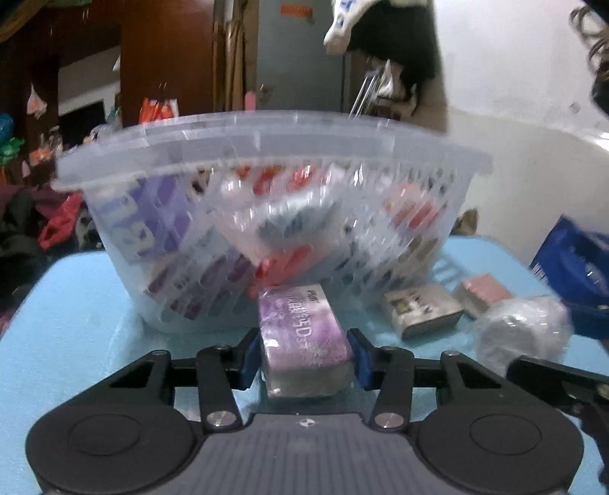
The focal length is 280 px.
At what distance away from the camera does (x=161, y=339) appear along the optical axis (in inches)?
6.97

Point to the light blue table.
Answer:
[57,323]

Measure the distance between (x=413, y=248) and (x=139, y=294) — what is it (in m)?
0.192

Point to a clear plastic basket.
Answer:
(267, 152)

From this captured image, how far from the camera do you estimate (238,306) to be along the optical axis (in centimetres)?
18.2

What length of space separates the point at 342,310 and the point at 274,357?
0.098m

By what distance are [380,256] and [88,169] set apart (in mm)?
185

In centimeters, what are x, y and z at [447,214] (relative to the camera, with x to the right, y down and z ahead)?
(10.5, -4.2, 18.8)

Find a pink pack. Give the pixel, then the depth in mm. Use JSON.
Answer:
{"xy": [483, 293], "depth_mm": 198}

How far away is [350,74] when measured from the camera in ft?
6.843

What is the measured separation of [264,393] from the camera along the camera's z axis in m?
0.150

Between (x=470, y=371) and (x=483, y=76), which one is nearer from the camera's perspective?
(x=470, y=371)

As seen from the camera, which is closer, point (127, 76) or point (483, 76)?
point (483, 76)

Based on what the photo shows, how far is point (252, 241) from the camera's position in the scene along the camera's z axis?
158 mm

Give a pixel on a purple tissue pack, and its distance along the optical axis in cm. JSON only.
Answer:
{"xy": [302, 326], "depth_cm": 14.3}

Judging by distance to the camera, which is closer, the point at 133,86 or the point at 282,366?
the point at 282,366

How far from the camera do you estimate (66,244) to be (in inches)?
24.19

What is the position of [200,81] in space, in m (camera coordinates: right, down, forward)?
(-0.772, -1.405, 1.659)

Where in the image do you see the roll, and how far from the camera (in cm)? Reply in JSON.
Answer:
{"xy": [521, 332], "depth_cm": 9.3}

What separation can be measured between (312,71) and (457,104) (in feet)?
5.503

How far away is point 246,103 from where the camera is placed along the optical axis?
212.2 cm

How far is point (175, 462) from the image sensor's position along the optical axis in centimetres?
4.2

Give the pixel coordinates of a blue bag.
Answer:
(574, 266)
